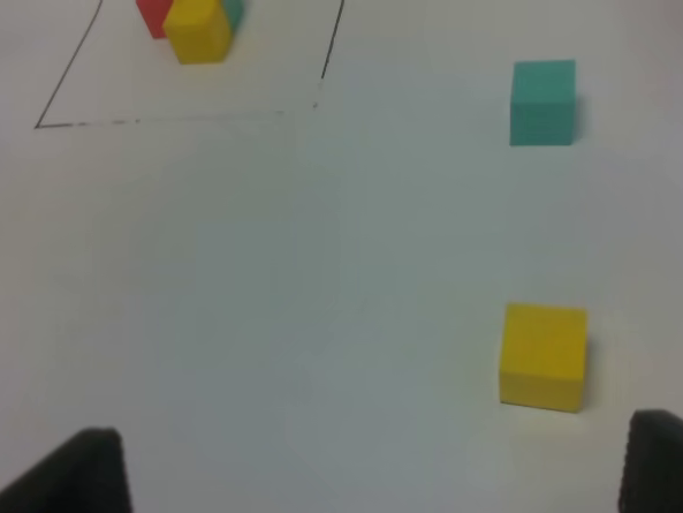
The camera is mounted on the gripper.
- If the gripper moves right in the camera's view, relative to the teal block @ (541,103) is it heading toward it or away from it? Return JSON.
- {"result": "toward it"}
- Which half of the photo would a careless crop have to discard to lose the yellow block @ (545,356), left or right? Return JSON.
- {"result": "right"}
- Of right or left, which half of the picture lacks the teal block @ (541,103)? Return JSON.
- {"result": "left"}
- Trimming one side off the image so that the yellow block @ (545,356) is cut out, which side goes, the right or left? Return JSON.
- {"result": "right"}
- Plotting raw top-origin pixel (x, y) centers on a standard y-up chart, which point sits nearer the chart's bottom, the teal block @ (541,103) or the yellow block @ (545,356)? Return JSON.
- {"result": "the teal block"}
